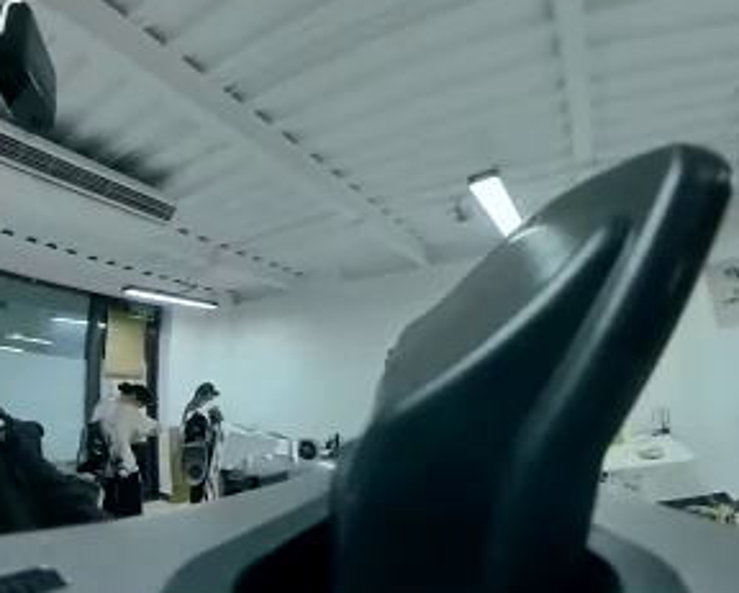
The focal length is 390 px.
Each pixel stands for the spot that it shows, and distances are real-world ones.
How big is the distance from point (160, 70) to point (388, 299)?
343.7 centimetres

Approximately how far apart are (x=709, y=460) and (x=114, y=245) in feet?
21.048

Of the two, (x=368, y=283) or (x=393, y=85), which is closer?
(x=393, y=85)

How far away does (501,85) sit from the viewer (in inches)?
75.15

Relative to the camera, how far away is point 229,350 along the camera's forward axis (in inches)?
230.45

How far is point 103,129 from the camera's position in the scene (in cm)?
220.8

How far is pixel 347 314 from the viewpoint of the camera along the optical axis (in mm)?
4890

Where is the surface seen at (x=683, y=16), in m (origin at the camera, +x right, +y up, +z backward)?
(1.459, 1.362, -1.237)

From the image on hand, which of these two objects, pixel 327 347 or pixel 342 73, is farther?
pixel 327 347

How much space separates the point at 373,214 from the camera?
10.893ft

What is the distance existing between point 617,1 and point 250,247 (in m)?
3.983

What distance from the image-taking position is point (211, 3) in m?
1.420

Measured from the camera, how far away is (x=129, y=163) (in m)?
2.611

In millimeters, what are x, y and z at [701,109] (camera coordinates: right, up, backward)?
(2120, 1234, -1816)

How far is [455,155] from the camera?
260.5 cm

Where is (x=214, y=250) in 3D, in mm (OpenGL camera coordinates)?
(-1707, 496, -4187)

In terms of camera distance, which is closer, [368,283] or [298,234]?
[298,234]

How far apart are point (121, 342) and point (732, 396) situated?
24.054 feet

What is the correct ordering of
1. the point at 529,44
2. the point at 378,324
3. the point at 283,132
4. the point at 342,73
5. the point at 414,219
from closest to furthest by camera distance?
the point at 529,44
the point at 342,73
the point at 283,132
the point at 414,219
the point at 378,324

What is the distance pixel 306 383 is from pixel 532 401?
512.9 centimetres

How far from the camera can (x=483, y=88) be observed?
1937 mm

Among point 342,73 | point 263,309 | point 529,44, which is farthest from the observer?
point 263,309

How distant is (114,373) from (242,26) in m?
5.338
